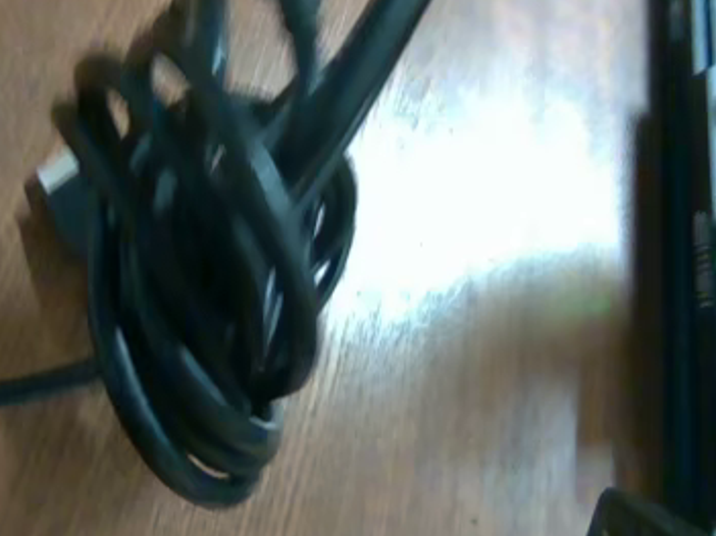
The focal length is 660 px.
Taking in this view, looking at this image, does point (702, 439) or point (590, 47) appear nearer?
point (702, 439)

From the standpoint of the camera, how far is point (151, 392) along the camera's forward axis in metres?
0.110

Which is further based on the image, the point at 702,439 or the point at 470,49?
the point at 470,49

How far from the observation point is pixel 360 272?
9.18 inches

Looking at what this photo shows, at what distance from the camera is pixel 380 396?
222mm

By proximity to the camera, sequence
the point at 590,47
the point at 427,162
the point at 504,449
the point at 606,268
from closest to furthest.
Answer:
the point at 504,449 → the point at 427,162 → the point at 606,268 → the point at 590,47

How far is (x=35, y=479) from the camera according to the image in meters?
0.166

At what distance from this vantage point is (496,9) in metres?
0.311

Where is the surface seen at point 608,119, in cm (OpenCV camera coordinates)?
(11.5, -6.9, 32.2)

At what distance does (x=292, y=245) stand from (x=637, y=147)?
0.271m

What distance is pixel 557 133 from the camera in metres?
0.303

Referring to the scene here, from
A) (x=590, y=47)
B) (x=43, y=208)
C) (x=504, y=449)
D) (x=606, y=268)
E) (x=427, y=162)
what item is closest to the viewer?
(x=43, y=208)

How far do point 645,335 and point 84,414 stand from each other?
0.741 ft

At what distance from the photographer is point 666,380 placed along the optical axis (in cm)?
28.5

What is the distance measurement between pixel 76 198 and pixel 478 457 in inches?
6.17

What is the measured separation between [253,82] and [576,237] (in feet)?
0.485

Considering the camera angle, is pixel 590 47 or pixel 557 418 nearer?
pixel 557 418

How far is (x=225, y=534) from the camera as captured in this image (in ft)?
0.605

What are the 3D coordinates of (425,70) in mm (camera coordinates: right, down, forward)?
(27, -81, 278)

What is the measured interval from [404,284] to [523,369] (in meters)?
0.056

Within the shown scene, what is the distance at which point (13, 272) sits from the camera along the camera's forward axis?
0.587 ft

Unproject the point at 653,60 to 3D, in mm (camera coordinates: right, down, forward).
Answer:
(148, -105, 353)

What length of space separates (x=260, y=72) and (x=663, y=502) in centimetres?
22.4
